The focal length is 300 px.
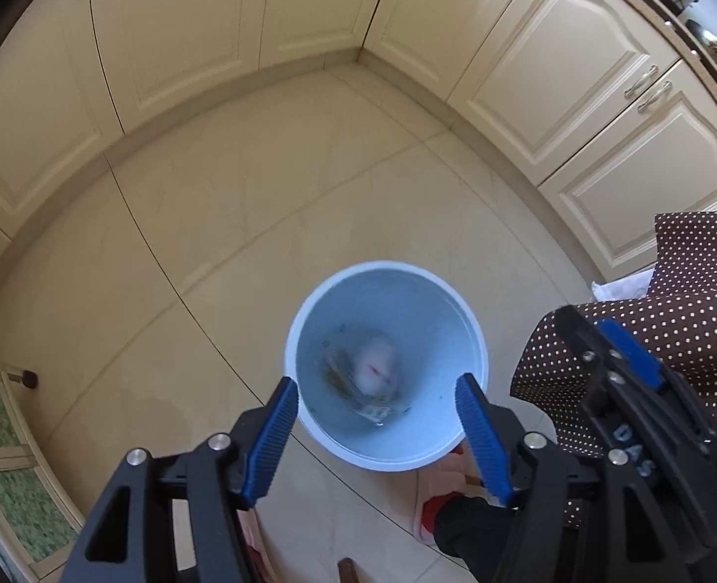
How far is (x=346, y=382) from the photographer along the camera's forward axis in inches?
20.57

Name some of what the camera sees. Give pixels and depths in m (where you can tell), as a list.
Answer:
- round light-blue bin (319, 300): 0.330 m
- green-patterned panel (25, 507)

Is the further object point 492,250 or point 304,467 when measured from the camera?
point 492,250

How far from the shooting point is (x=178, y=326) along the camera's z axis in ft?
1.68

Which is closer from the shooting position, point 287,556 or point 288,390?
point 288,390

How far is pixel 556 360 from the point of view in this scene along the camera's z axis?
30.4 cm

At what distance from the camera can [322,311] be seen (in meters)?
0.37

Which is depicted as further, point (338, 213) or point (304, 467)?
point (338, 213)

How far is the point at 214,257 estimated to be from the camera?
576mm

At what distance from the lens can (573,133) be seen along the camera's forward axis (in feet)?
1.93

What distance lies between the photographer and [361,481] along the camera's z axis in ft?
1.63

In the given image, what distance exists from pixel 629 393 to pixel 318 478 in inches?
21.39

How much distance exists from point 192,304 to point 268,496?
0.40m

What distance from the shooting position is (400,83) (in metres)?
0.91

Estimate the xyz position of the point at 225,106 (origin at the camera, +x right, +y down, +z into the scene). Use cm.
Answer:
(-40.0, -55.0, 71.9)

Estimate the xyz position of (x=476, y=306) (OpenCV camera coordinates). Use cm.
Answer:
(28.4, 3.4, 69.2)

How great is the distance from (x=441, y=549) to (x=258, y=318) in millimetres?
544

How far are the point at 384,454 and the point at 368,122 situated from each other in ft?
2.83
